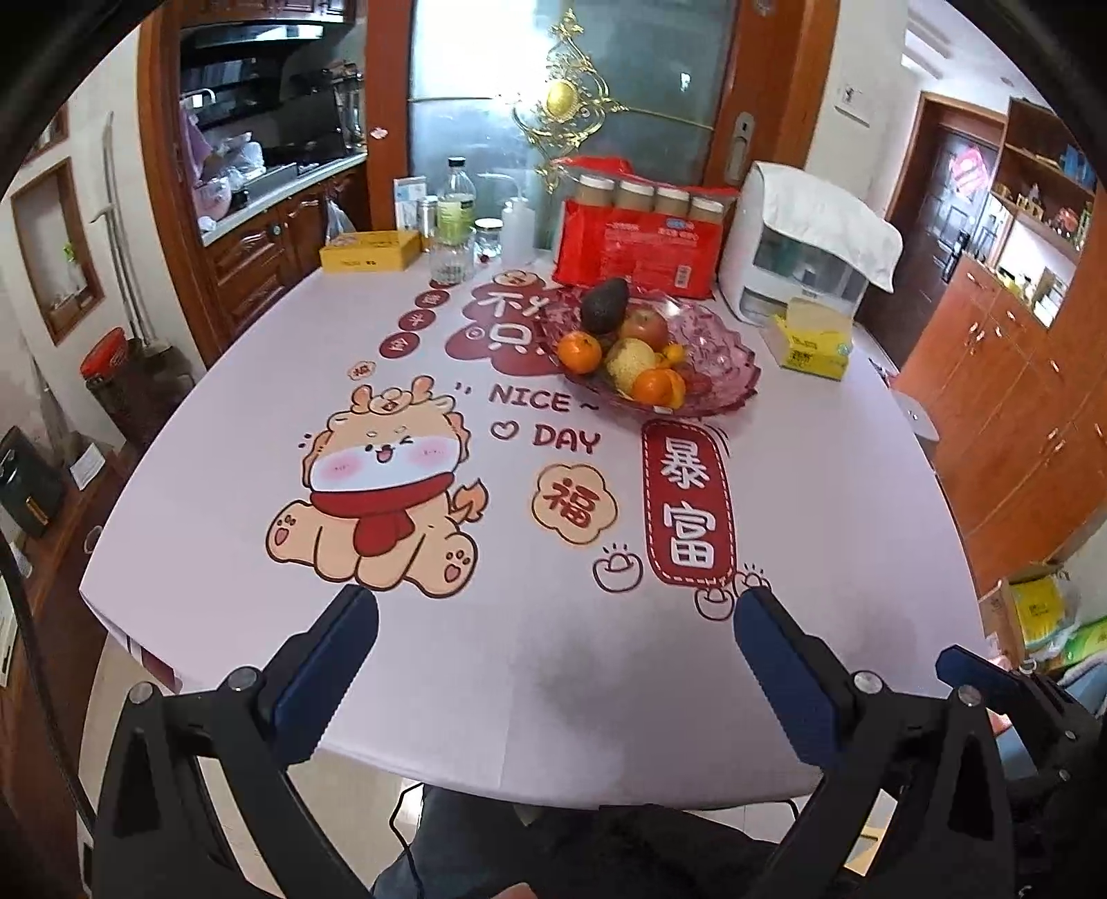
Query: With respect to the apple near 644,326, what is the relative position of the white appliance near 795,255 along the camera's left/right, up/down and forward/back axes? Report lengths in millimeters. Use signs: + is right and down and forward.
Result: [290, -177, 53]
Query: To bring the avocado to the yellow tissue box near 813,339, should the robot move it toward the left or the right side of the image?
Result: right
Query: To put the yellow pear where the yellow tissue box near 813,339 is, should it go right or left in the photo?
Result: right
Query: Is the avocado narrower than 32 millimeters or not? True or false?
Result: False.
